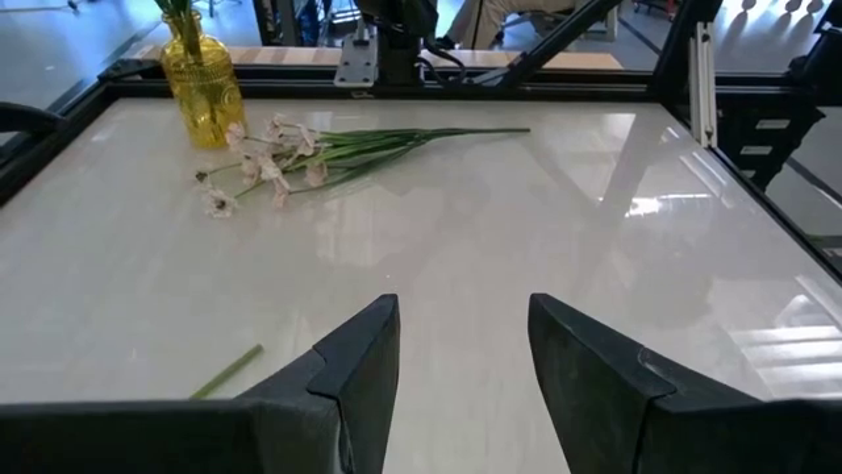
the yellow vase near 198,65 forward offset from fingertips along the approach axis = 35.3 centimetres.
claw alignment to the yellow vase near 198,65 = Left by 23.6 centimetres; up by 7.6 centimetres.
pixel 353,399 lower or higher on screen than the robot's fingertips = Lower.
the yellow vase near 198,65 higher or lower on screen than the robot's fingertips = Higher.
